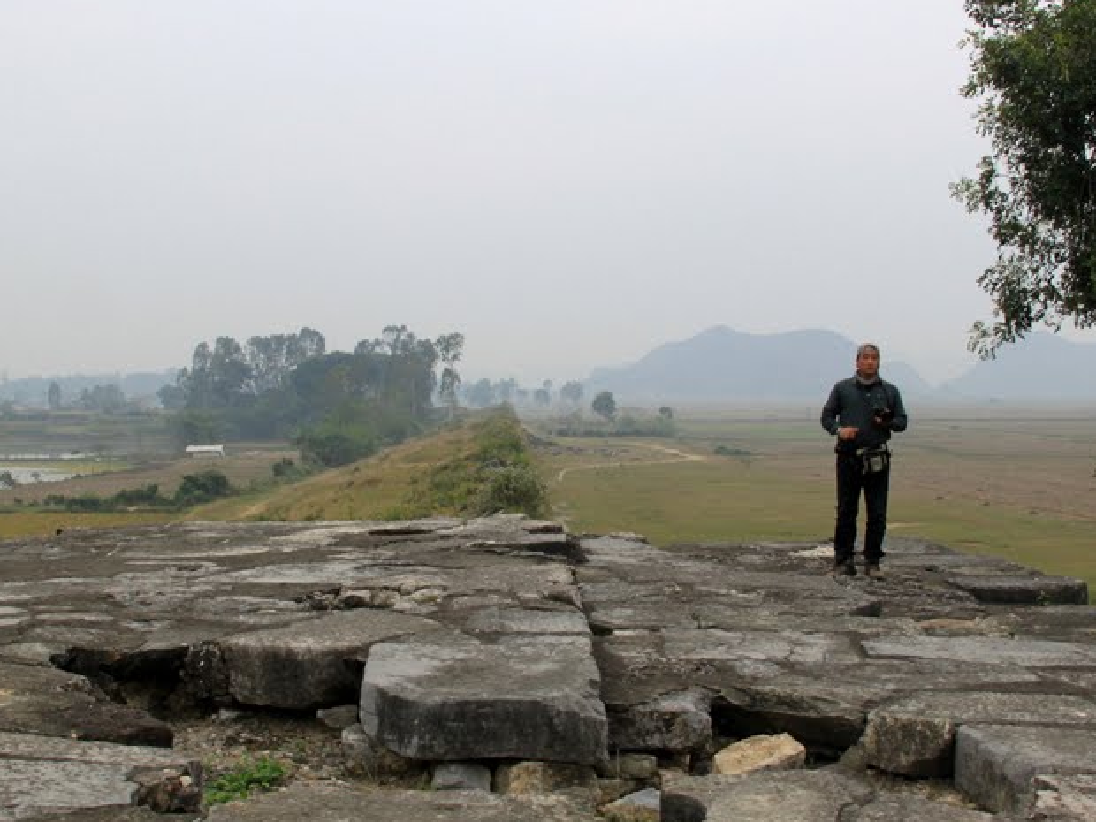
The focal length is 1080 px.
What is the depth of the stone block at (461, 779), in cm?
320.9
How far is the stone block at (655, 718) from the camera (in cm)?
364.6
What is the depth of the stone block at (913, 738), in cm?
333.6
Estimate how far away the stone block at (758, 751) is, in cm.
345.7
